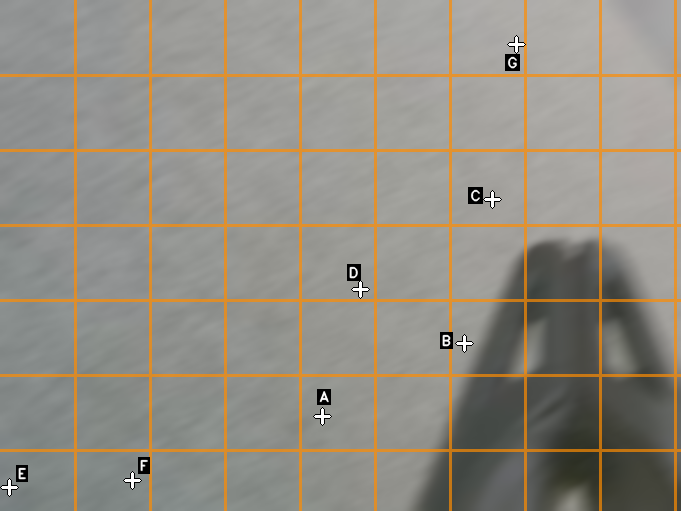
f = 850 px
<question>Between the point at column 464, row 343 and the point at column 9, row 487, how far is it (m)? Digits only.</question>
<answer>0.101</answer>
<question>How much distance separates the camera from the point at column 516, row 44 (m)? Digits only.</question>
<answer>0.294</answer>
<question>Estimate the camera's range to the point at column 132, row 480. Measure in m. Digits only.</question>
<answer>0.156</answer>
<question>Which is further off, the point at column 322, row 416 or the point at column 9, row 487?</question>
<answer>point at column 322, row 416</answer>
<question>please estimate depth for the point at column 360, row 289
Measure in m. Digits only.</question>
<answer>0.198</answer>
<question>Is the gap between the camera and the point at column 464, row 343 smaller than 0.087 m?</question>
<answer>No.</answer>
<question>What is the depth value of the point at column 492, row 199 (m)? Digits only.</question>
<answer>0.240</answer>
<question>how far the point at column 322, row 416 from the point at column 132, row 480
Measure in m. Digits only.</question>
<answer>0.038</answer>
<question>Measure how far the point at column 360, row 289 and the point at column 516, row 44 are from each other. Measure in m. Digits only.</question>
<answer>0.139</answer>
